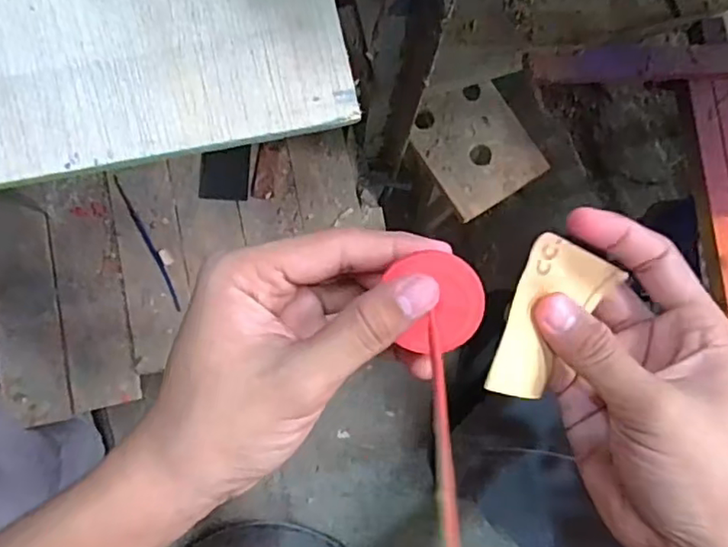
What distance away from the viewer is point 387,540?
76.6cm

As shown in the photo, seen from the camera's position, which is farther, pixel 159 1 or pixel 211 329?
pixel 211 329

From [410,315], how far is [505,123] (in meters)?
0.357

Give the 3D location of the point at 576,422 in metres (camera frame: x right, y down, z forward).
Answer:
(0.092, 0.065, 0.262)

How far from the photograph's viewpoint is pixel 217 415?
0.199 meters

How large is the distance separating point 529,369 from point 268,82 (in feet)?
0.469

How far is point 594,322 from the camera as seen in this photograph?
231mm

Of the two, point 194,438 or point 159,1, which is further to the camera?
point 194,438

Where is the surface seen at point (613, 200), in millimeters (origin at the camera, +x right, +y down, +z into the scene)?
(356, -104, 860)

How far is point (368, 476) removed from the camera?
767mm

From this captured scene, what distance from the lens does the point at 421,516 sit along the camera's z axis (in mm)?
767

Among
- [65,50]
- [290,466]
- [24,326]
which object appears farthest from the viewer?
[290,466]

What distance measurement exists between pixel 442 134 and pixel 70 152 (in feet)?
1.274

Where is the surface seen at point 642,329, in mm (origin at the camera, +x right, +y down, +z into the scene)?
(119, 24, 258)

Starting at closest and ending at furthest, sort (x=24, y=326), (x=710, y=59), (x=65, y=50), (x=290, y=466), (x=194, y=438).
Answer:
(x=65, y=50), (x=194, y=438), (x=710, y=59), (x=24, y=326), (x=290, y=466)

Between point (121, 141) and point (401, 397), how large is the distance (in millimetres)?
649

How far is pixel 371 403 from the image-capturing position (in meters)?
0.777

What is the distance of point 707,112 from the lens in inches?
17.17

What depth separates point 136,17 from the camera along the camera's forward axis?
0.178 meters

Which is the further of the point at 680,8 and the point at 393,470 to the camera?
the point at 393,470

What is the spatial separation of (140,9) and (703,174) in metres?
0.401

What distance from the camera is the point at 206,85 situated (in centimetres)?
17.6

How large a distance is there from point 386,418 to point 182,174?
1.373 feet
